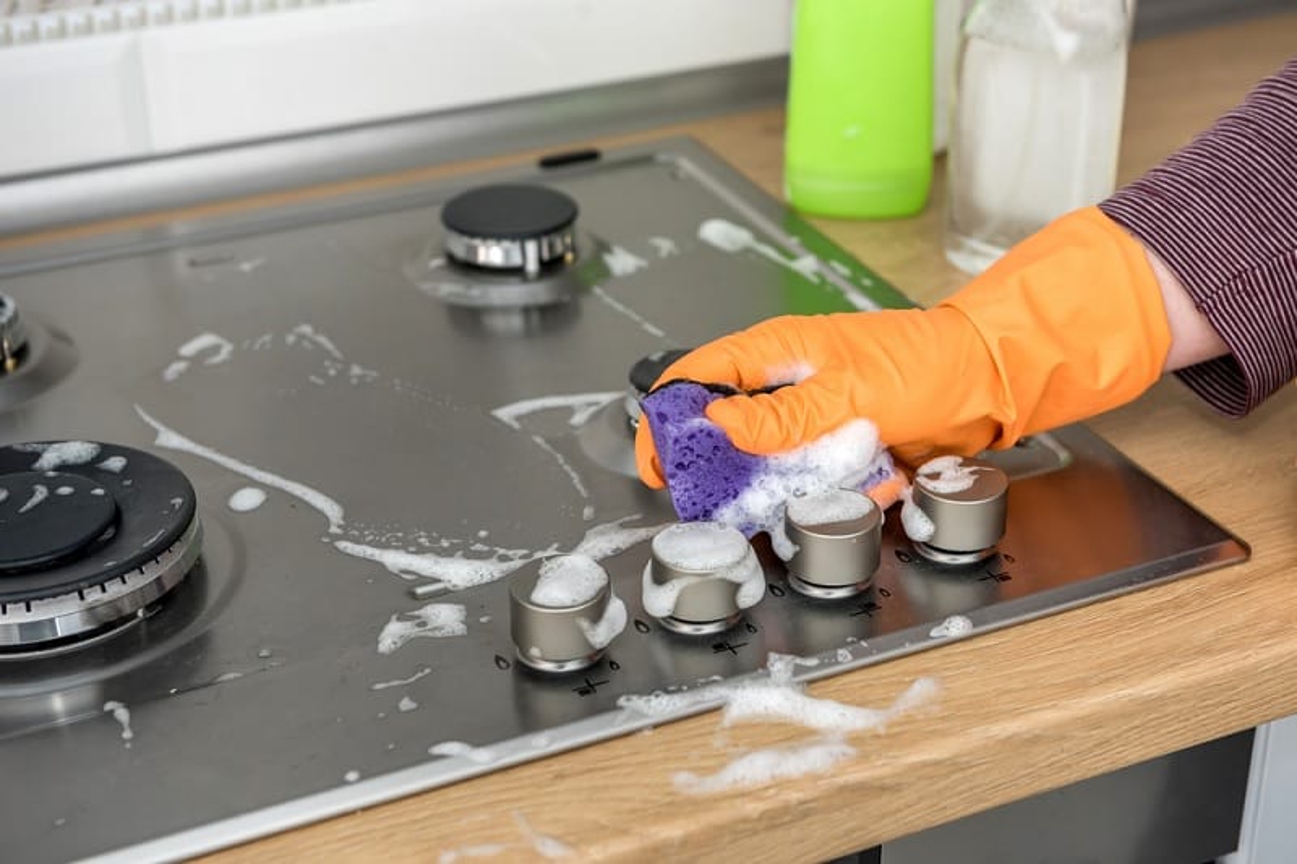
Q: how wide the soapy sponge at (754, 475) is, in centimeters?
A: 5.7cm, roughly.
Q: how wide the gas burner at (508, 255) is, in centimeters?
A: 10.0cm, roughly.
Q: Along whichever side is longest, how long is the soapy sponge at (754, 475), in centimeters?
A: It's about 10.2cm long.
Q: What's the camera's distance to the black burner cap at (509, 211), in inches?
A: 51.2in from the camera.
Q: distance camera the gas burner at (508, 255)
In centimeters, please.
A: The gas burner at (508, 255) sits about 128.3cm away.
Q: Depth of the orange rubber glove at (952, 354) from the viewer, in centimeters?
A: 107.8cm from the camera.
